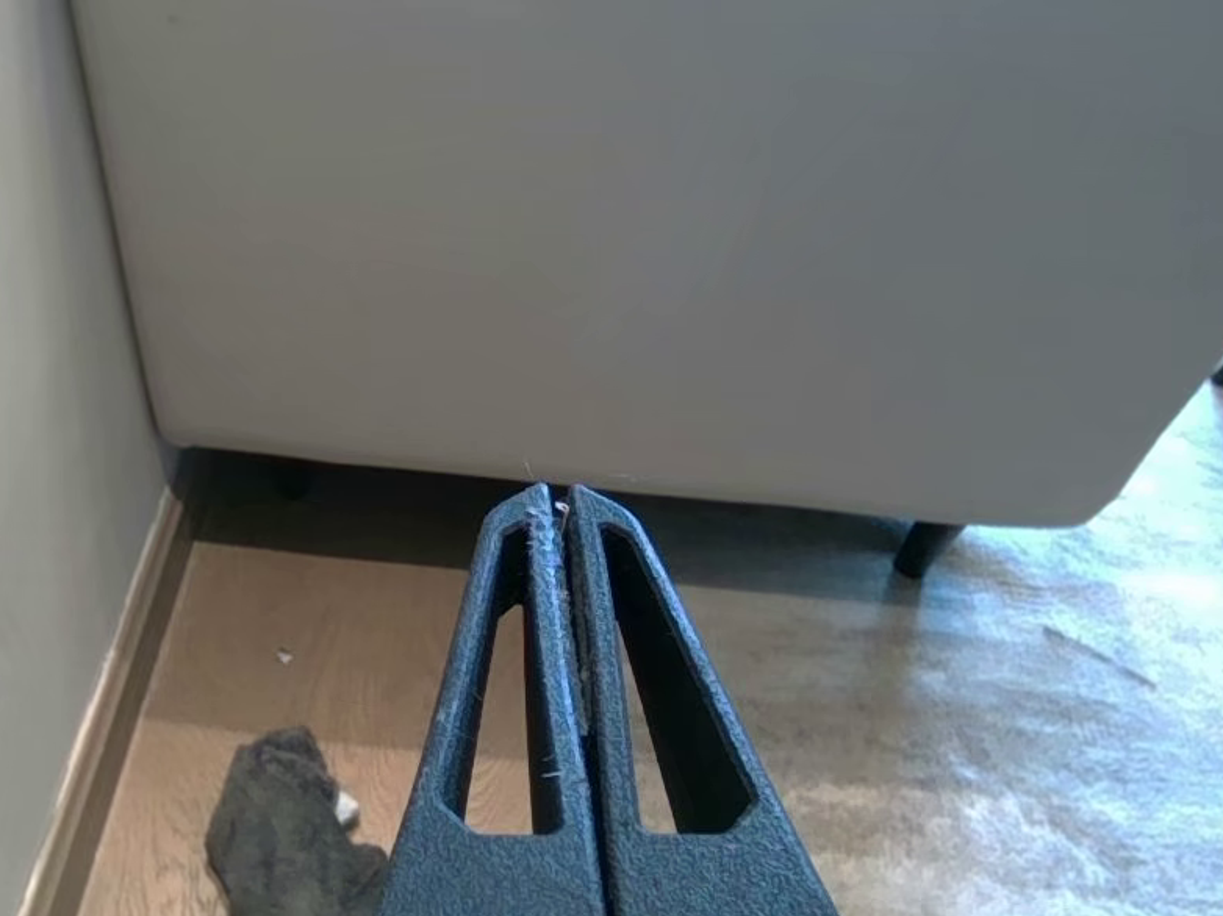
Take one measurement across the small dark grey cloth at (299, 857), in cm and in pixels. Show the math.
True size ≈ 9.8 cm
Edge pixels: (229, 901), (345, 830)
Apparent size = √((345 − 229)² + (901 − 830)²) = 136 px
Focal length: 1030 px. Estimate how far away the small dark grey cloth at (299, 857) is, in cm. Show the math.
Depth = focal length × true size ÷ apparent size = 1030 × 9.8 ÷ 136 = 74.2 cm
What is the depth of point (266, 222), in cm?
71.0
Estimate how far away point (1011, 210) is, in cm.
67.9
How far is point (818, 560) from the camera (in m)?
1.059
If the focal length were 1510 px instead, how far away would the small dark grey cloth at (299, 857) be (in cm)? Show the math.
Depth = focal length × true size ÷ apparent size = 1510 × 9.8 ÷ 136 = 108.8 cm
